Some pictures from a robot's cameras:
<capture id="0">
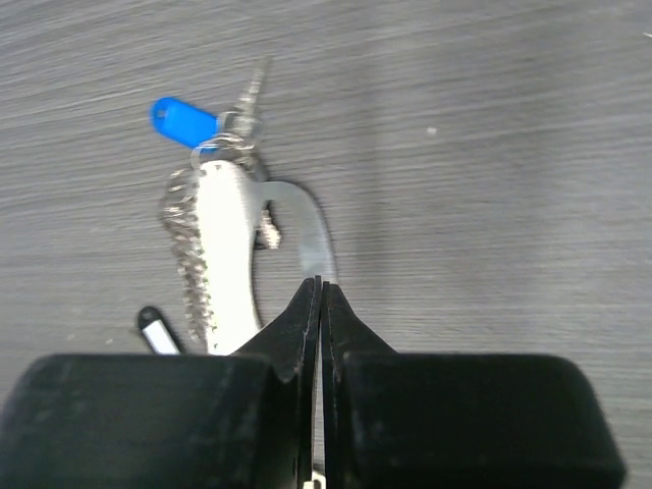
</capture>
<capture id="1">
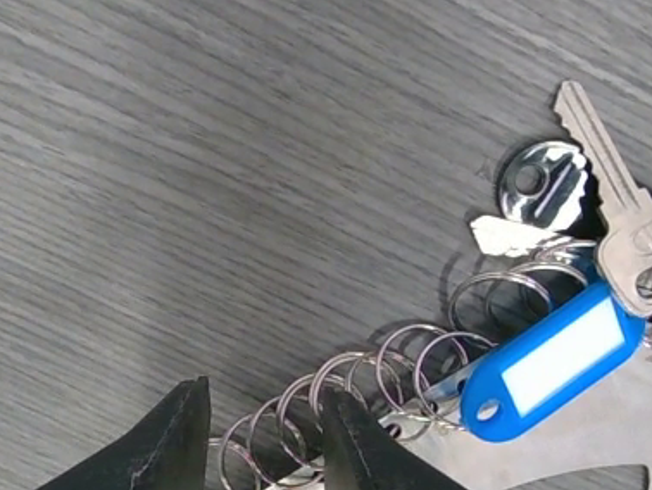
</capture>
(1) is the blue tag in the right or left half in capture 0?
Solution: Left
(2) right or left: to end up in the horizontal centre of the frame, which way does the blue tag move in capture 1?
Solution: Left
